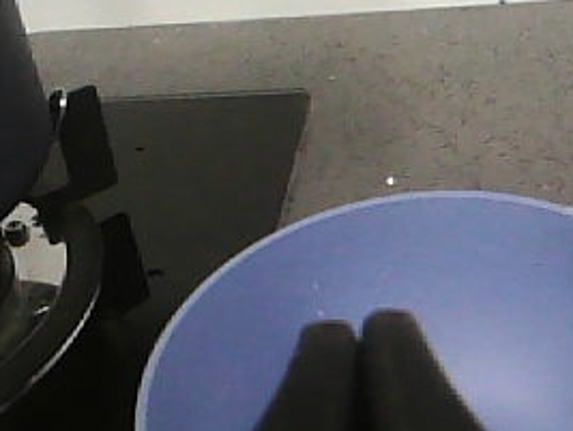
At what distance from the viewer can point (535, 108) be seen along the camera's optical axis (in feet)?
1.656

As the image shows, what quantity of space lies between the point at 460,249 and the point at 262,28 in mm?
316

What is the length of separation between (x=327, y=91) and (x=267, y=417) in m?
0.462

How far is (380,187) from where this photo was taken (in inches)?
18.52

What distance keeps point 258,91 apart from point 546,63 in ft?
0.500

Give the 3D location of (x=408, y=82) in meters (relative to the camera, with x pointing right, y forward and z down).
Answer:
(0.064, 0.541, -0.069)

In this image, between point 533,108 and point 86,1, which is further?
point 86,1

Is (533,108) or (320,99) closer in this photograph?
(533,108)

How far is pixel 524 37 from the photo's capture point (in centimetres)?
56.4

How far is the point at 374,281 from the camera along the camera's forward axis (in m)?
0.343

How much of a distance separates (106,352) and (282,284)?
3.91 inches

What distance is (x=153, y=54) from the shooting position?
610 millimetres

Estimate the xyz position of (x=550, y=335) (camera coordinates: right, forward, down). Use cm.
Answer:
(8.4, 33.3, 3.8)

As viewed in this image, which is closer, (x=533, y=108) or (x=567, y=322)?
(x=567, y=322)

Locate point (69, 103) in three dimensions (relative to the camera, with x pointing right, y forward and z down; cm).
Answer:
(-8.9, 44.0, -4.6)

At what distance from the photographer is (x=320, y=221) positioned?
1.085ft

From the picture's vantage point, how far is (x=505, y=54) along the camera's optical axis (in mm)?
552

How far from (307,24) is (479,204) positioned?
0.312 m

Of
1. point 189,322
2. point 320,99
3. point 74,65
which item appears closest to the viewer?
point 189,322

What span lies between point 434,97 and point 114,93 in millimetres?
176

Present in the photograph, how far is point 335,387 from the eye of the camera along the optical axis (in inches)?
3.81

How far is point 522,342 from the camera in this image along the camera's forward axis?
1.119 feet

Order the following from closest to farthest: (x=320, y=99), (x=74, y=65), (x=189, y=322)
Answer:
(x=189, y=322) → (x=320, y=99) → (x=74, y=65)
